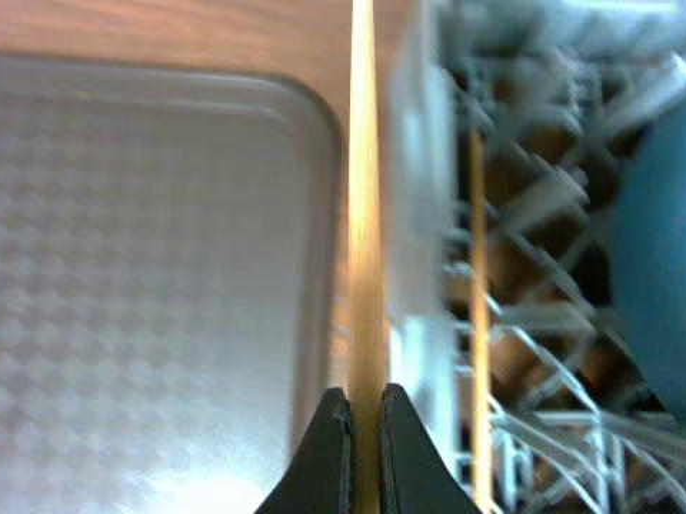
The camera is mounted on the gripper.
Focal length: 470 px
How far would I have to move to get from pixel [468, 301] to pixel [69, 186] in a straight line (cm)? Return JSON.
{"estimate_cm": 23.4}
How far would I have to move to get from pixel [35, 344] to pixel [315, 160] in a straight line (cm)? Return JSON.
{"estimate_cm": 18.3}
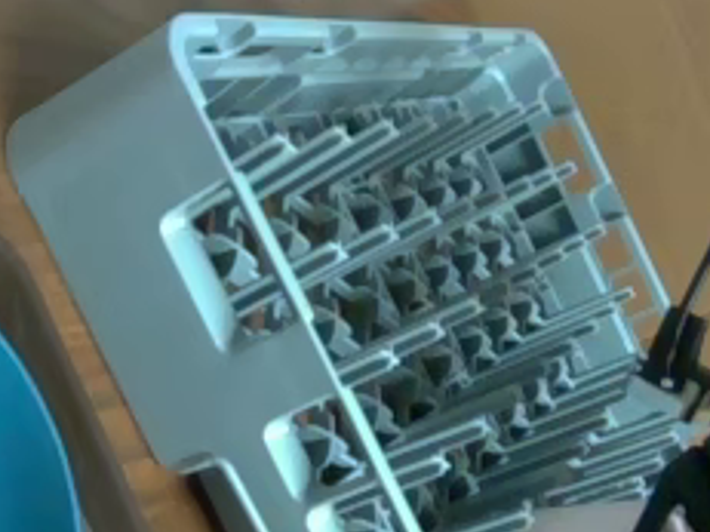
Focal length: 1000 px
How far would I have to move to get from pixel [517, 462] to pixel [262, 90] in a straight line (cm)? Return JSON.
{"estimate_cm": 30.2}
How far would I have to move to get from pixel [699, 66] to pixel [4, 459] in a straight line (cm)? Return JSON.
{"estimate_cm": 77.7}
